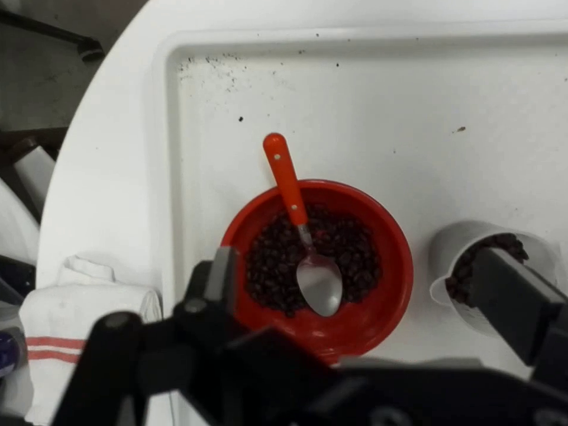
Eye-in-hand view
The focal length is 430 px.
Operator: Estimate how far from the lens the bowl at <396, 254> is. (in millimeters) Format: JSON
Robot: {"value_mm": 357}
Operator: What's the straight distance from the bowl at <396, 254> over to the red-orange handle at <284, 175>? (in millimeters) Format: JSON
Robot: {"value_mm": 115}
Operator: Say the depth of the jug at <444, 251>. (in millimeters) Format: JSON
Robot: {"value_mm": 358}
